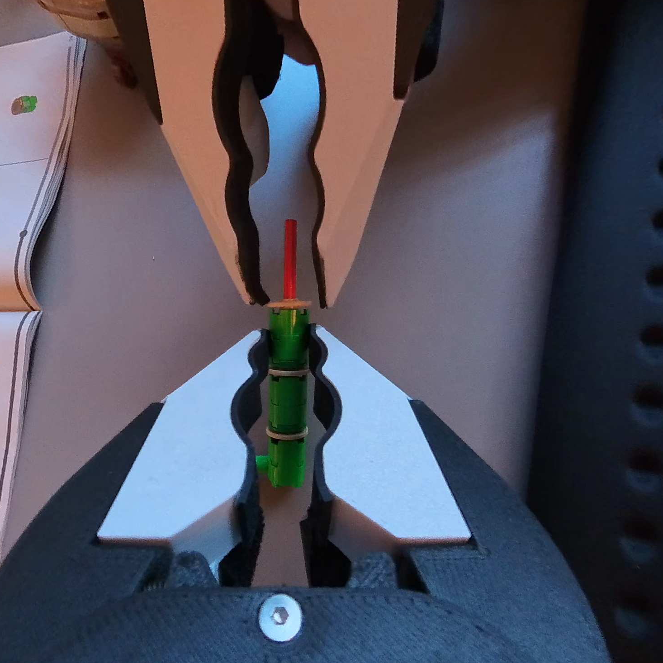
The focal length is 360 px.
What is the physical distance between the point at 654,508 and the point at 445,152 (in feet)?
0.537

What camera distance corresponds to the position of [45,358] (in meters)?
0.187

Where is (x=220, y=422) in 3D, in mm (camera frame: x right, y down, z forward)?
(-27, 23, 84)

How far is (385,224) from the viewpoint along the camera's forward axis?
0.184 metres

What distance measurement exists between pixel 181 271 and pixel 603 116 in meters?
0.196

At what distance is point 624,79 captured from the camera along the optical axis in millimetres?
167

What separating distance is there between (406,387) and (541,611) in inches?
4.36

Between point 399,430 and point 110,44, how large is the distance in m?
0.248

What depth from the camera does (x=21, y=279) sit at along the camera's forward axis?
0.609 feet

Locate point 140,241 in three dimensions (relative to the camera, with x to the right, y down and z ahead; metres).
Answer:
(-0.107, -0.049, 0.198)

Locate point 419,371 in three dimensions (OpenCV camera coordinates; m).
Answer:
(0.038, 0.019, 0.165)

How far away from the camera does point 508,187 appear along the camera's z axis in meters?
0.182

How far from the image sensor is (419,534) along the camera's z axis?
63mm

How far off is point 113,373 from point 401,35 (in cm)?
18.2

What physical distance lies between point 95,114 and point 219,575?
0.273 meters

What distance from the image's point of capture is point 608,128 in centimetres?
16.4

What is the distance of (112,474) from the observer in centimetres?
6.8

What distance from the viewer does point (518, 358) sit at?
0.532ft
